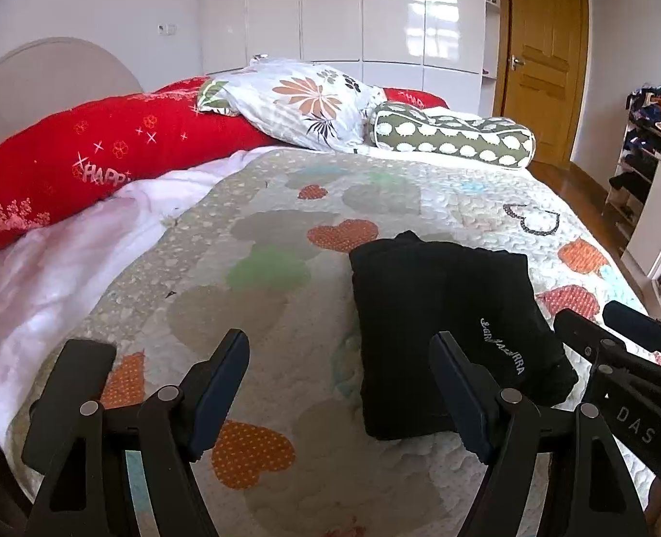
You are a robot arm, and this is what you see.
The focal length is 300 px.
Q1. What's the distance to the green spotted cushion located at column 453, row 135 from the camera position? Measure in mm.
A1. 592 mm

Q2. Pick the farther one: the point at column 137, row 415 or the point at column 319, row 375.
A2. The point at column 319, row 375

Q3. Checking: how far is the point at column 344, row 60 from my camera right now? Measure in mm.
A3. 1686 mm

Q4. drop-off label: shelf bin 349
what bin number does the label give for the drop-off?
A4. Bin 349

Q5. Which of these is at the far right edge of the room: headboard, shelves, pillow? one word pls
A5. Shelves

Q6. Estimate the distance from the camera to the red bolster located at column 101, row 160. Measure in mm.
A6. 472 mm

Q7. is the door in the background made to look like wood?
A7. Yes, brown wood look

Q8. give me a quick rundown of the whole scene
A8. A bedroom with a bed covered in a light quilt with heart patches, and red, white floral and green patterned pillows at the far end. A folded black garment and a dark flat item lie on the quilt, with black gripper fingers in the foreground. Behind the bed are white glossy cabinets and a wooden door.

